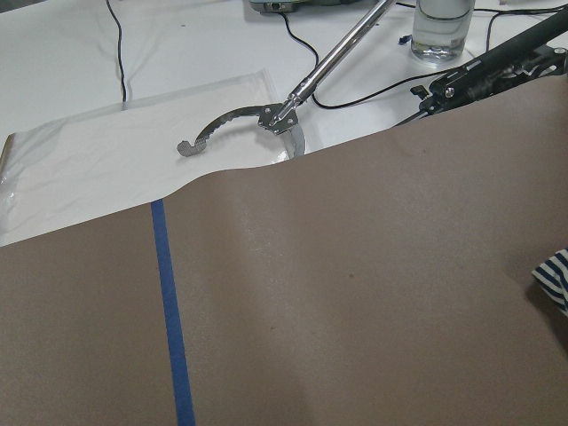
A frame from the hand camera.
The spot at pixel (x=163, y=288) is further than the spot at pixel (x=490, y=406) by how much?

Around 0.07 metres.

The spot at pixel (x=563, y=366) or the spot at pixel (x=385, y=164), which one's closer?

The spot at pixel (x=563, y=366).

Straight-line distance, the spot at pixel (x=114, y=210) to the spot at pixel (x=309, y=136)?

Around 0.25 metres.

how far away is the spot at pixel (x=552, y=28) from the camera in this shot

Around 0.45 metres.

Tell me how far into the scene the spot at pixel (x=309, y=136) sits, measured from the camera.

Around 0.51 metres.

